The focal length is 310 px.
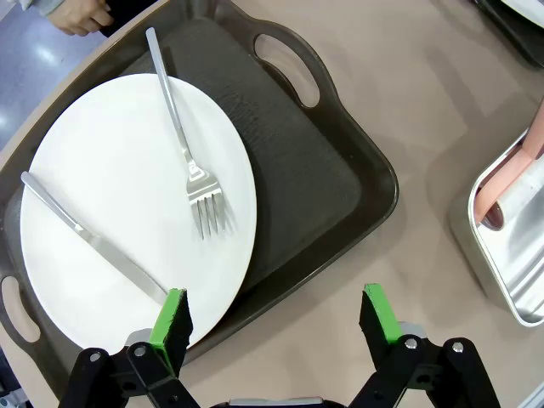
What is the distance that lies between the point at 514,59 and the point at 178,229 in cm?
38.2

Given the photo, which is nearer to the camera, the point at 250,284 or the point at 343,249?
the point at 343,249

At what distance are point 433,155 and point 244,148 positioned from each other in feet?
0.52

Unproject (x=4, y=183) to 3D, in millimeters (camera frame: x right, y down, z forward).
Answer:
(-315, -30, 267)

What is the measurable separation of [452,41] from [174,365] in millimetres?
346

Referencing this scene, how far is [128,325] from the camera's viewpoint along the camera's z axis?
0.752 ft

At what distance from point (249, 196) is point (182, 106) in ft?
0.31

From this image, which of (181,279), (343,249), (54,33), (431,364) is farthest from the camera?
(54,33)

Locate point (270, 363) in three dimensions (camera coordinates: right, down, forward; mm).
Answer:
(0, 126, 231)

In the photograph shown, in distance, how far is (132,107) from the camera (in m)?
0.25

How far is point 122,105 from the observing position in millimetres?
249

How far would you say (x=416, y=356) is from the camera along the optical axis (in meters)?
0.08

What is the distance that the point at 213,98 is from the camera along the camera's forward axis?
10.03 inches

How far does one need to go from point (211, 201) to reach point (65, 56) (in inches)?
69.64

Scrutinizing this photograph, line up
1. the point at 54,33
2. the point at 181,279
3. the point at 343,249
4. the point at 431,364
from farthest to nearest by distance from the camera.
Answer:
the point at 54,33 → the point at 181,279 → the point at 343,249 → the point at 431,364

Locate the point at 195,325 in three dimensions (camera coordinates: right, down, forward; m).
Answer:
(-0.058, 0.090, 0.220)

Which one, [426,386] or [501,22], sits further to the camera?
[501,22]

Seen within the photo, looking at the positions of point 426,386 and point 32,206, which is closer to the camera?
point 426,386

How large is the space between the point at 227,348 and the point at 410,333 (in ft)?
0.59

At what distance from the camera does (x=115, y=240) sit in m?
0.24

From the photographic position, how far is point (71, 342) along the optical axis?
0.25 metres

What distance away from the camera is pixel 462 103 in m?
0.23

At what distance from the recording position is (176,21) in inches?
9.91
